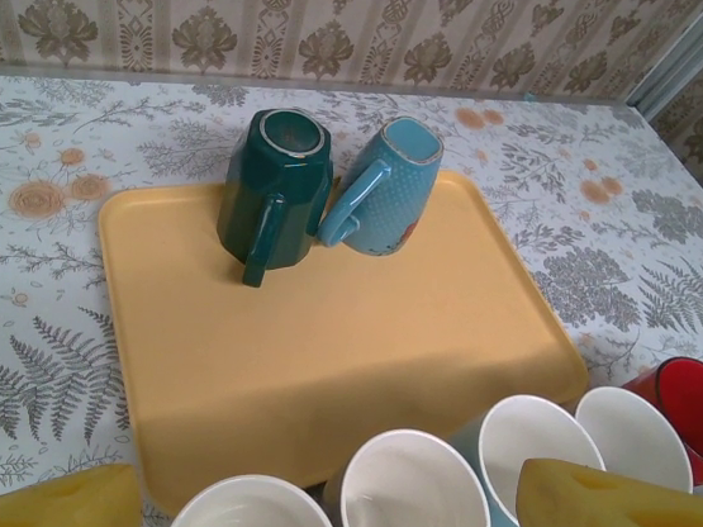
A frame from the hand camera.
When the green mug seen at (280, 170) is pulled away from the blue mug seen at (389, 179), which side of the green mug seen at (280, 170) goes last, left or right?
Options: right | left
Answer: right
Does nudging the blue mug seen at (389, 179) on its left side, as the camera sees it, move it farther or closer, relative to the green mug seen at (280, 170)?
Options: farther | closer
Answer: farther
